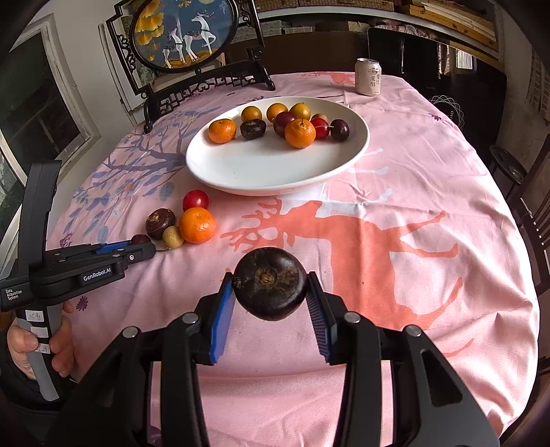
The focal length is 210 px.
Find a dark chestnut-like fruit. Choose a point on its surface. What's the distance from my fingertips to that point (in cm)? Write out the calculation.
Where the fingertips would meet: at (274, 282), depth ~ 12.9 cm
Dark chestnut-like fruit: at (253, 129), depth ~ 29.2 cm
Forward = object depth - fingertip depth = 29.2 - 12.9 = 16.3 cm
Right of the fingertips ~ -3.0 cm
Down from the fingertips ~ -17.8 cm
Straight-line distance = sqrt(forward**2 + right**2 + down**2) = sqrt(16.3**2 + (-3.0)**2 + (-17.8)**2) = 24.3 cm
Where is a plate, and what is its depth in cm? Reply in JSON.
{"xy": [264, 165], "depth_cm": 26.4}
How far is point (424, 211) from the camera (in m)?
0.182
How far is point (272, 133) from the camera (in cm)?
31.0
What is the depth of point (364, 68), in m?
0.347
